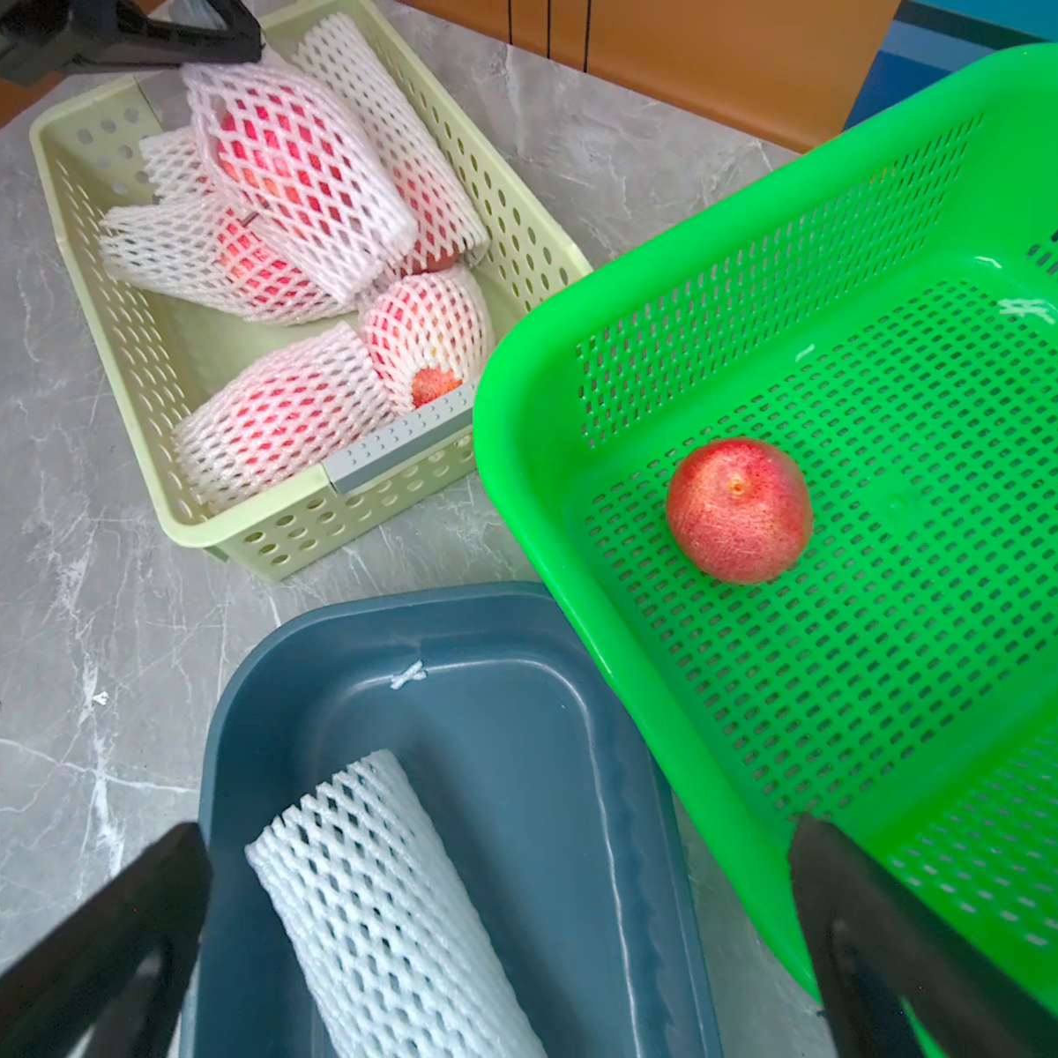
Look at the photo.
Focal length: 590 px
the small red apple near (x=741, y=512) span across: 6.1 centimeters.
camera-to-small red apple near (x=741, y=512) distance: 26.1 centimeters.
